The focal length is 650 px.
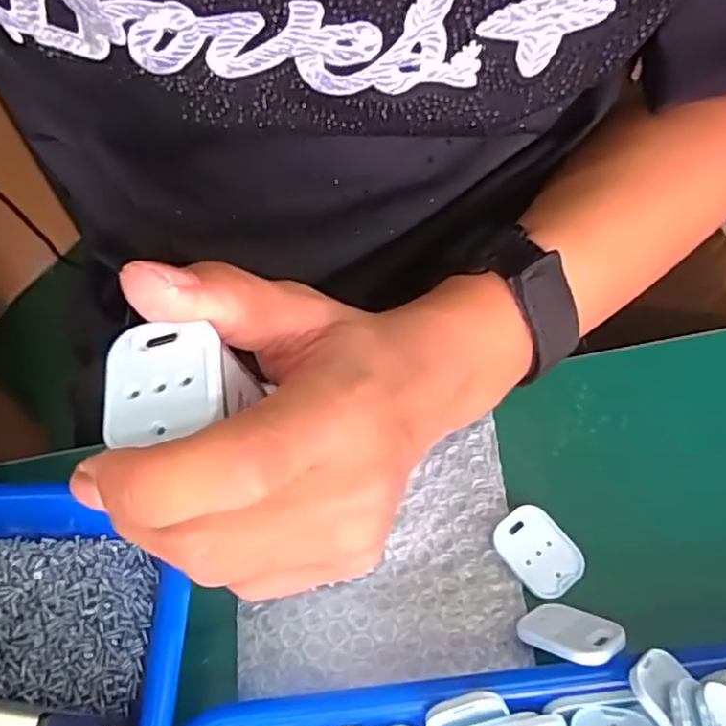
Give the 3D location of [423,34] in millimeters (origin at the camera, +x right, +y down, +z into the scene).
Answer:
(19, -98, 213)

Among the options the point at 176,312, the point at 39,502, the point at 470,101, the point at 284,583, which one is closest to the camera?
the point at 176,312

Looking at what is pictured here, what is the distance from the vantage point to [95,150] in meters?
0.312

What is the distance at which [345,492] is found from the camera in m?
0.178

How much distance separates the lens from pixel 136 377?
0.168m

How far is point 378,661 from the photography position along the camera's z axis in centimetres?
26.1

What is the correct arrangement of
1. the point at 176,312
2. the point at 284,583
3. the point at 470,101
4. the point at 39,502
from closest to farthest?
the point at 176,312
the point at 284,583
the point at 470,101
the point at 39,502

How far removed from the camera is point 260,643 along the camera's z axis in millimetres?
266

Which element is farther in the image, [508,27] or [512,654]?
[512,654]

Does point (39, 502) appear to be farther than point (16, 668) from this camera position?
Yes

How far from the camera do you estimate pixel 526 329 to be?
0.852 ft

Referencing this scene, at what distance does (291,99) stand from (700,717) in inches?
9.96

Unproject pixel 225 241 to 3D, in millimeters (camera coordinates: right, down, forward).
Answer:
(-66, -56, 324)

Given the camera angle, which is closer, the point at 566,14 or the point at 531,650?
the point at 566,14

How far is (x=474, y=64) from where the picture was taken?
0.229m

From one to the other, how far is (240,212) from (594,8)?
0.167 metres

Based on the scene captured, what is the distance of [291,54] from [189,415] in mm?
128

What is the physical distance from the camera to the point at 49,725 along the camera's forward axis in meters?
0.183

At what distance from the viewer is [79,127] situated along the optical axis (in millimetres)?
303

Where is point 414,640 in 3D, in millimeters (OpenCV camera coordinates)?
(22, 118, 265)

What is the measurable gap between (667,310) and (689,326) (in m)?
0.022

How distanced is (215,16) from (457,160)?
127 mm

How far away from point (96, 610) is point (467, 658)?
0.527 ft
